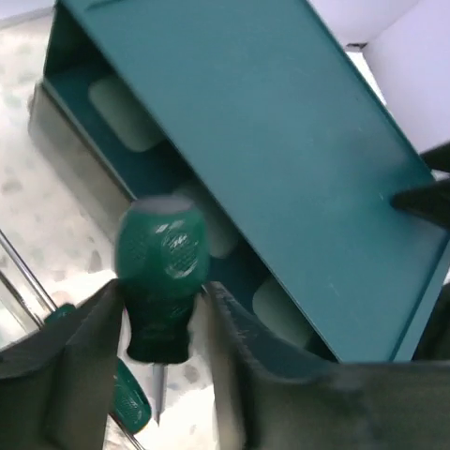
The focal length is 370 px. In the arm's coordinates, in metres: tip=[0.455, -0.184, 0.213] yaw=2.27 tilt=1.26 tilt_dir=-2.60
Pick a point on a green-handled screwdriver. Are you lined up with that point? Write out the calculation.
Green-handled screwdriver: at (160, 254)
Spot straight below the gripper: (164, 288)
Offset right in the image ≈ -0.011 m
Offset up in the image ≈ 0.005 m
Image right, in the arm's axes = (cos(yaw), sin(yaw)) = (cos(2.27), sin(2.27)) = (-0.644, 0.765)
Image up, in the arm's axes = (-sin(yaw), cos(yaw)) = (-0.765, -0.644)
Move = offset right × image right + offset up × image up = -0.011 × (-0.644, 0.765) + 0.005 × (-0.765, -0.644) = (0.003, -0.012) m
Goal = tip + move = (0.455, -0.184) + (0.003, -0.012) = (0.458, -0.196) m
Length of the move = √(0.003² + (-0.012)²) = 0.012 m
Lined up (within 0.02 m)? 0.012 < 0.02, so yes
